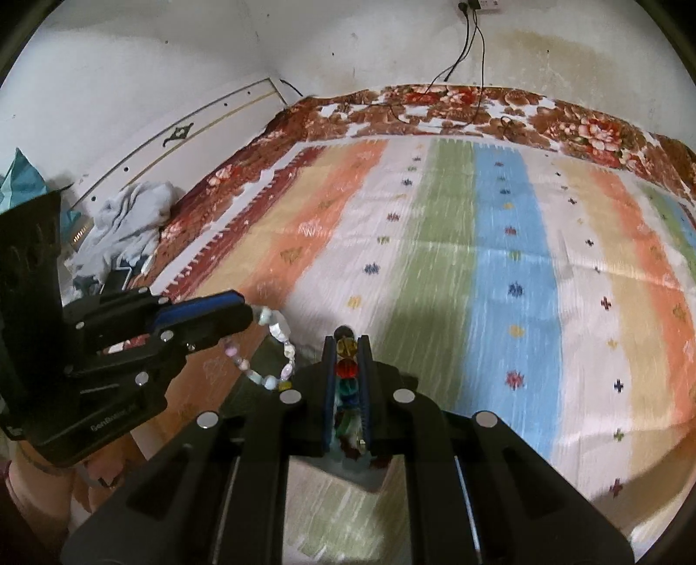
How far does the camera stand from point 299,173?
2.031 feet

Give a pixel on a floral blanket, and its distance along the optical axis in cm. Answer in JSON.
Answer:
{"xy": [435, 109], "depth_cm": 73.4}

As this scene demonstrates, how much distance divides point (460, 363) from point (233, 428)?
23.4 centimetres

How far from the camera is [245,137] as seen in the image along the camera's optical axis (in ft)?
3.062

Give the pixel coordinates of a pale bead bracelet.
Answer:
[281, 348]

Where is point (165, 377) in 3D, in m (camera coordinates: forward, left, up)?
(0.092, 0.080, -0.042)

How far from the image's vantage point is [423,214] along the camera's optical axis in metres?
0.413

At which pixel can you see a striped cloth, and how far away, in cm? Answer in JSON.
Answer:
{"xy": [500, 261], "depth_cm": 31.5}

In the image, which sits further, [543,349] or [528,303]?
[528,303]

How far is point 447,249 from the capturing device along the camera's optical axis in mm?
352

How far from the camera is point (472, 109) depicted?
68.9 centimetres

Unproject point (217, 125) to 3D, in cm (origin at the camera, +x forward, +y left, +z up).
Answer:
(83.2, 51.4, 61.3)

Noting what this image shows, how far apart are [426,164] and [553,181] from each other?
0.936 ft

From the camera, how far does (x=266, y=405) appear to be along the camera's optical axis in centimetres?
7.4

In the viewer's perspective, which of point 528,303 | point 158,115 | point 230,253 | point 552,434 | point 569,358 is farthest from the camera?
point 158,115

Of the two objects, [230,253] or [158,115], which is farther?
[158,115]

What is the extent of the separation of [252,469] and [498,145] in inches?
29.16

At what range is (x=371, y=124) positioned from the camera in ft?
2.457

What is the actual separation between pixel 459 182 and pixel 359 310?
1.086 ft

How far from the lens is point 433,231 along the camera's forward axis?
38.1cm
